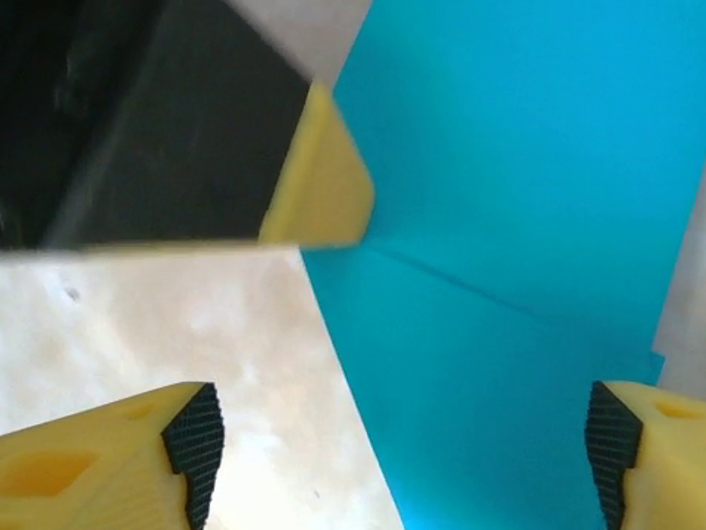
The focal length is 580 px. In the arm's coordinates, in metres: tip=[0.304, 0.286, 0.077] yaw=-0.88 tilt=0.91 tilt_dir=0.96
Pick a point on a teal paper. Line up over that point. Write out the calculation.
Teal paper: pixel (471, 388)
Going straight down, the gripper lands at: (483, 423)
Offset right in the picture: about -0.002 m
Offset up in the picture: about 0.009 m
Picture right, in the arm's axes = (cos(yaw), sin(yaw)) = (cos(-0.88), sin(-0.88)) = (0.637, -0.771)
Picture up, in the arm's axes = (-sin(yaw), cos(yaw)) = (0.771, 0.637)
Move = offset right * picture right + offset up * picture up = -0.002 * (0.637, -0.771) + 0.009 * (0.771, 0.637) = (0.006, 0.007) m
Goal = tip + move = (0.304, 0.286) + (0.006, 0.007) = (0.310, 0.293) m
Length of the move = sqrt(0.006^2 + 0.007^2) = 0.009 m
Lined up to begin with (within 0.02 m)? 0.009 < 0.02, so yes
